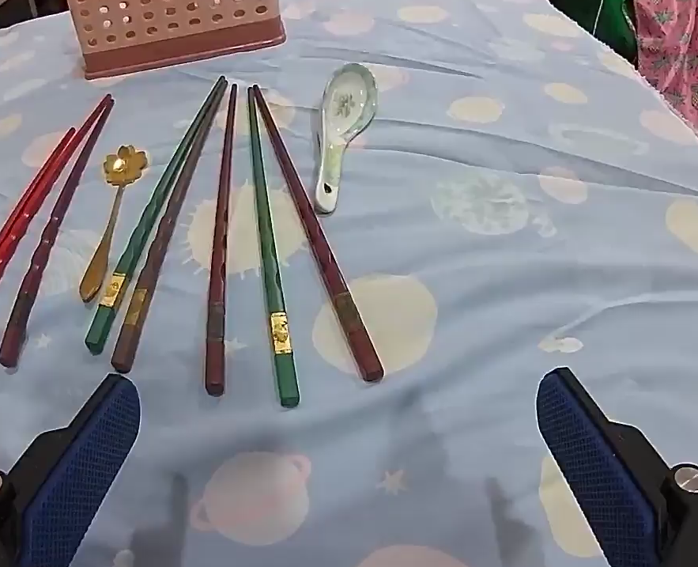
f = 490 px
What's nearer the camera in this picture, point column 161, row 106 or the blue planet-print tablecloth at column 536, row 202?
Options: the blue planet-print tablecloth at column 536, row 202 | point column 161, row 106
the blue planet-print tablecloth at column 536, row 202
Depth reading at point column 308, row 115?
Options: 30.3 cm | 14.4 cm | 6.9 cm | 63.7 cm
30.3 cm
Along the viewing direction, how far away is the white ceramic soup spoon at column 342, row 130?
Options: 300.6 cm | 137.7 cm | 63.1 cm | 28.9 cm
28.9 cm
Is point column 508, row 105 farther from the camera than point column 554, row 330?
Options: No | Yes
Yes
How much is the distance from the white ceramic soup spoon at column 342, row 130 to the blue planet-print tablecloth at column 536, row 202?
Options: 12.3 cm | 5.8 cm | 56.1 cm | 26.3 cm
12.3 cm
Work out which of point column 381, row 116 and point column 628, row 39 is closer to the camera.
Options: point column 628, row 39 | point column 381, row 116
point column 381, row 116
